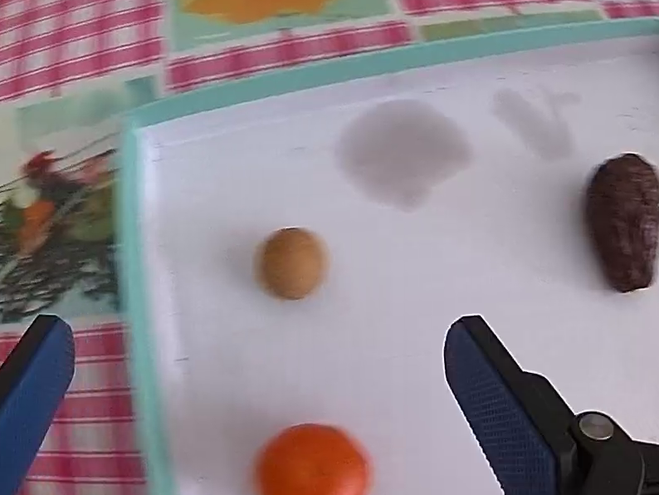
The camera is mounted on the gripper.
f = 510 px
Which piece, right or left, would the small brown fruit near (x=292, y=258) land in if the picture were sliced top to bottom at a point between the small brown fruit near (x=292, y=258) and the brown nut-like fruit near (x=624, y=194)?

Left.

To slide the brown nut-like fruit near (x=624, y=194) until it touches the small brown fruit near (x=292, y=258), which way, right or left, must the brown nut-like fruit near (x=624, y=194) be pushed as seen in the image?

Left.

